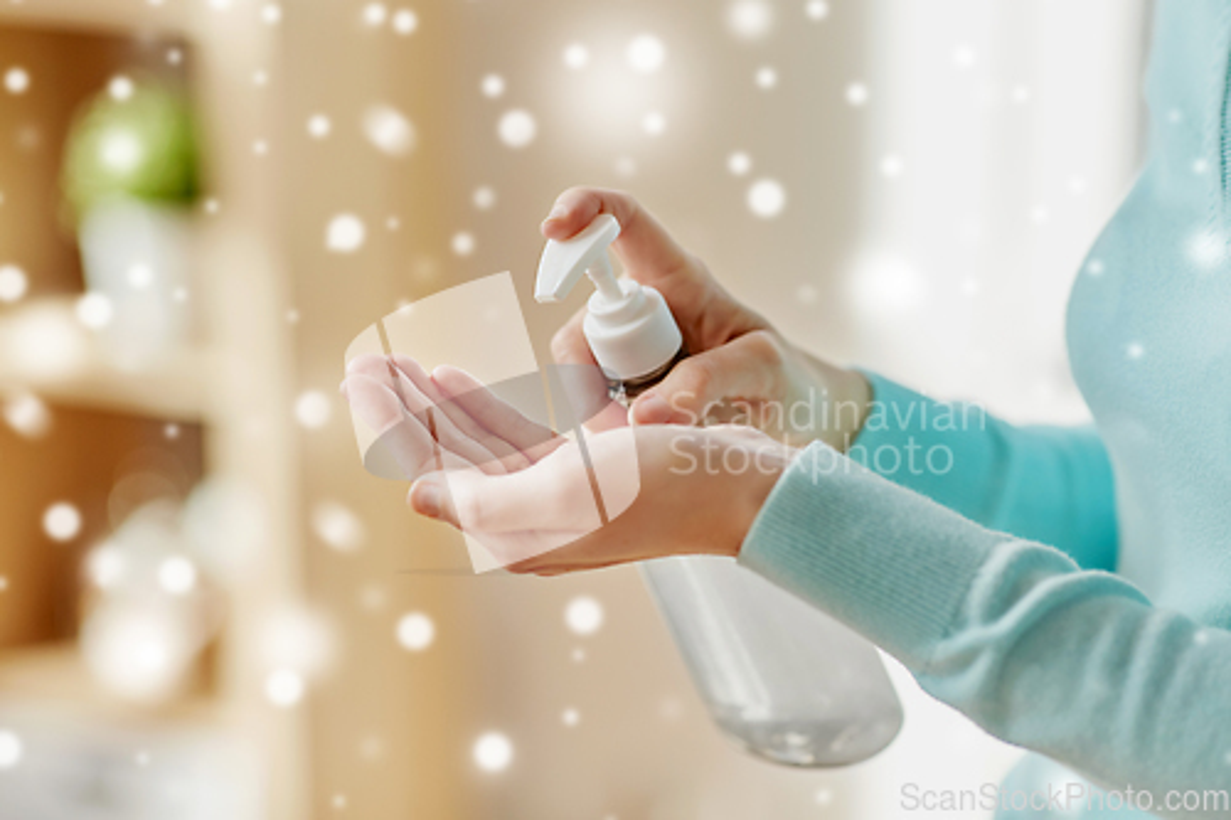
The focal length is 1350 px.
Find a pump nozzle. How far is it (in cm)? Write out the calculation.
Pixel: (614, 306)
Edge pixels: (552, 240), (658, 368)
Apparent size = √((658 − 552)² + (368 − 240)²) = 166 px
True size ≈ 5.4 cm
Distance = focal length × true size ÷ apparent size = 1350 × 5.4 ÷ 166 = 43.9 cm
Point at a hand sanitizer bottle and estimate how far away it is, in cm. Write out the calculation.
Pixel: (722, 599)
Edge pixels: (569, 240), (830, 762)
Apparent size = √((830 − 569)² + (762 − 240)²) = 584 px
True size ≈ 20.4 cm
Distance = focal length × true size ÷ apparent size = 1350 × 20.4 ÷ 584 = 47.2 cm
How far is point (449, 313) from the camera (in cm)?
45.6
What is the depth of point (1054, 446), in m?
0.538
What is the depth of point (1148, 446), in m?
0.451
